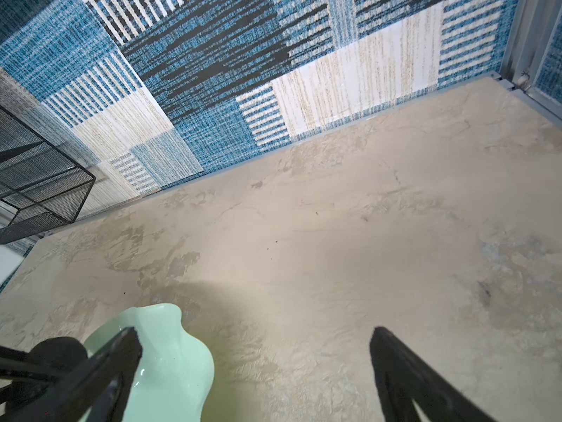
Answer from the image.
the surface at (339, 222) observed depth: 324 mm
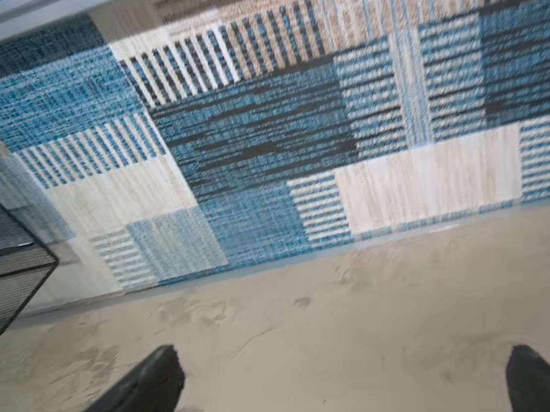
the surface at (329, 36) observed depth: 376 mm
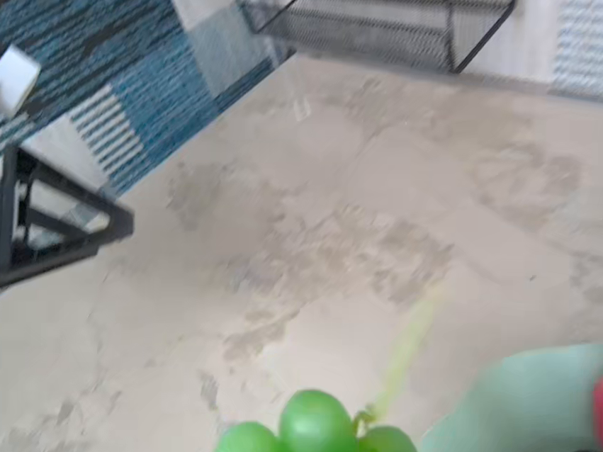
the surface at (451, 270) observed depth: 415 mm
